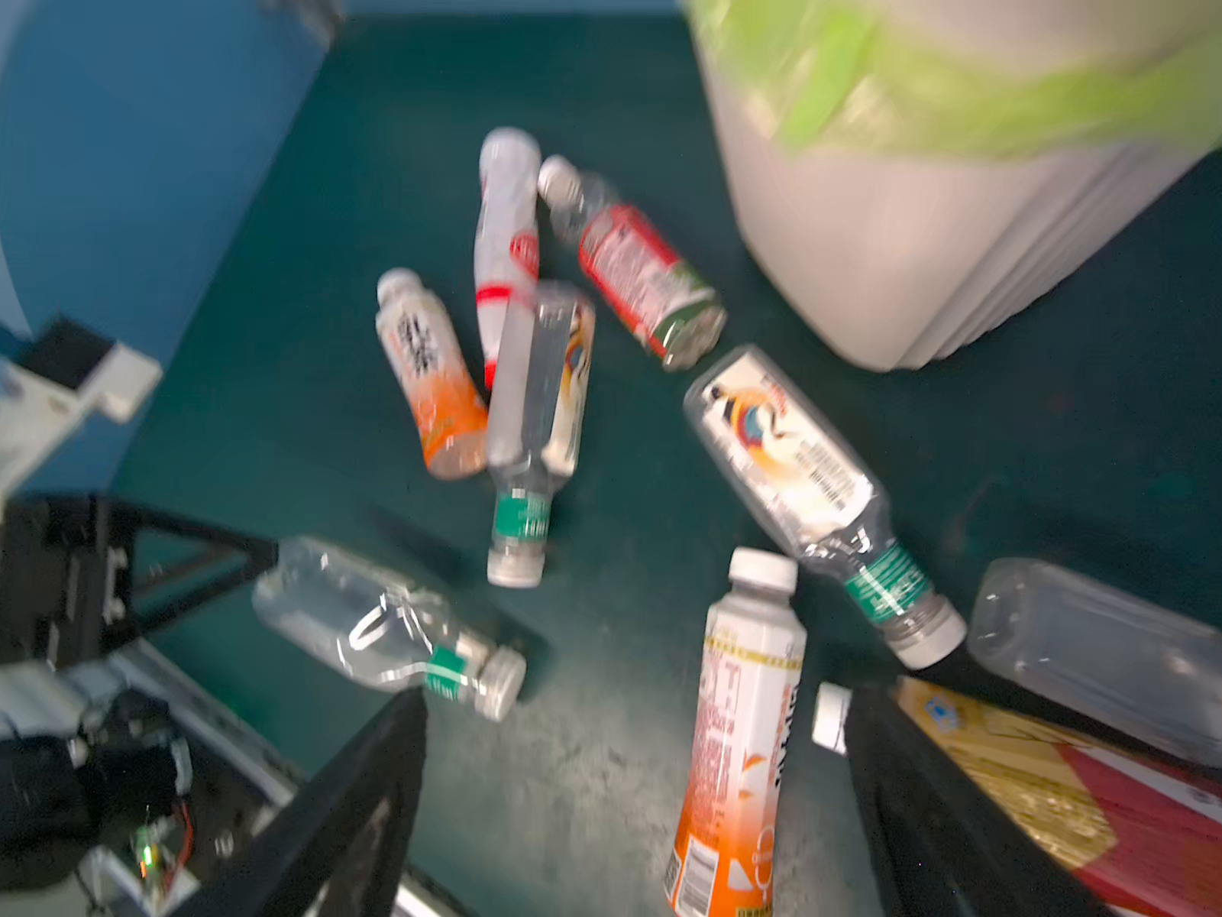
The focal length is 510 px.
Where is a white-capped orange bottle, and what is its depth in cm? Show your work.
Location: (746, 731)
Opposite edges: (694, 729), (786, 741)
Apparent span = sqrt((786 - 694)^2 + (741 - 729)^2) = 93 px
Actual span ≈ 5.1 cm
Depth = focal length * actual span / apparent span = 510 * 5.1 / 93 = 28.0 cm
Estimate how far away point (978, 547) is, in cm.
32.1
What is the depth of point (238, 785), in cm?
41.4
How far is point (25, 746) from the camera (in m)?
0.343
